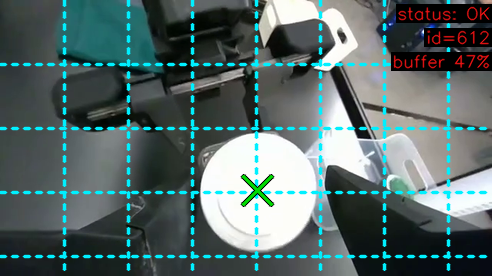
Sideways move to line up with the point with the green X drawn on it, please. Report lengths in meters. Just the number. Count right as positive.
-0.006
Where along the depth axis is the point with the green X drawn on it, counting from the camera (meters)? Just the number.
0.089
